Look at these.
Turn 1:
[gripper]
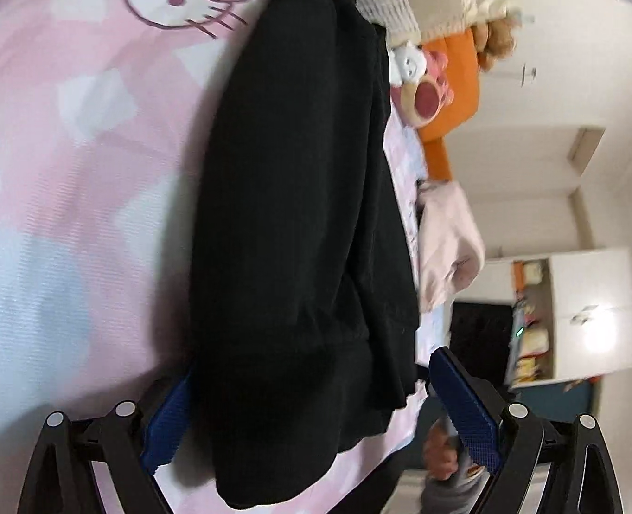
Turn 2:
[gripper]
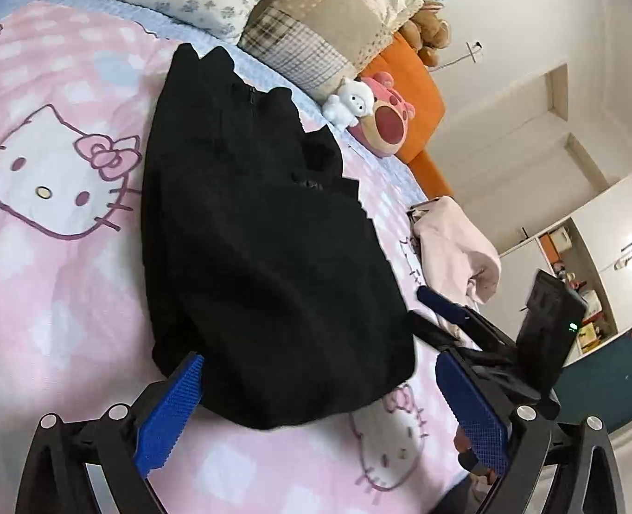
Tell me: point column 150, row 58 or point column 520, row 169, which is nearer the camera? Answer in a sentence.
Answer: Point column 150, row 58 is the nearer one.
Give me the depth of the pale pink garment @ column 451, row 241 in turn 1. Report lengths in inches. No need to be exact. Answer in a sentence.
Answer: The depth is 23 inches.
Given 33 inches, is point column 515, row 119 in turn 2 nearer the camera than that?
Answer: Nope.
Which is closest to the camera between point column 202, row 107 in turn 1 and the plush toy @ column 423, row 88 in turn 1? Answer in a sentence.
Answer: The closer one is point column 202, row 107 in turn 1.
